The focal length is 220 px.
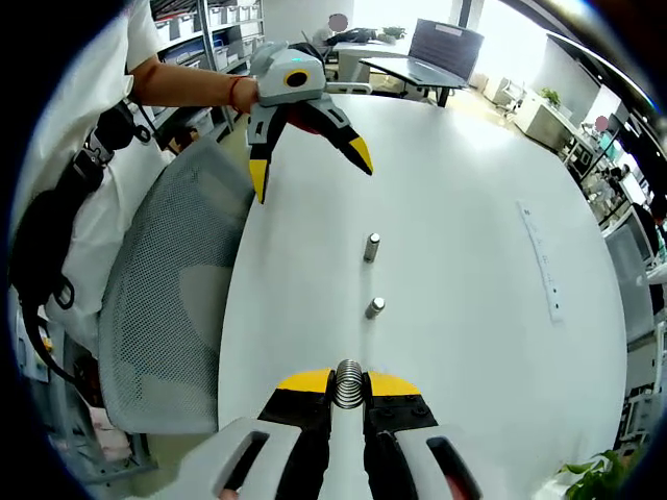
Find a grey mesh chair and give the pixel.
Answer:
(168, 302)

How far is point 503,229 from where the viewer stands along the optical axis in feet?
1.157

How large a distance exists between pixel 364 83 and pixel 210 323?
4.693ft

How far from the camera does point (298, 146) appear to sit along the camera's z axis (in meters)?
0.428

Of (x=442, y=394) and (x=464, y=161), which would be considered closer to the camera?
(x=442, y=394)

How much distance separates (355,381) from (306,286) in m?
0.206

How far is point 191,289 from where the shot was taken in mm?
262

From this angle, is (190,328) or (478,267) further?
(478,267)

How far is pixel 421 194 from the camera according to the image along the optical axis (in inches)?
14.74

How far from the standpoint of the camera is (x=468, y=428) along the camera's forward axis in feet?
0.693

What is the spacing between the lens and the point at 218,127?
145.4 centimetres

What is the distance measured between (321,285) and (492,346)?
272 millimetres

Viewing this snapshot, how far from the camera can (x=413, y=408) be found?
0.068 metres

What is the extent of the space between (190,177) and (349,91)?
5.320ft

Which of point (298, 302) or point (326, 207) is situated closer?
point (298, 302)

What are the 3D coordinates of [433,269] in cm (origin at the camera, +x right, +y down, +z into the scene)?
(13.3, 0.5, 31.2)

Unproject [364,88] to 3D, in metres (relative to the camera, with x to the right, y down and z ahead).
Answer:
(0.122, -1.072, 1.011)

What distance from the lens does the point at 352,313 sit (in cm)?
28.3
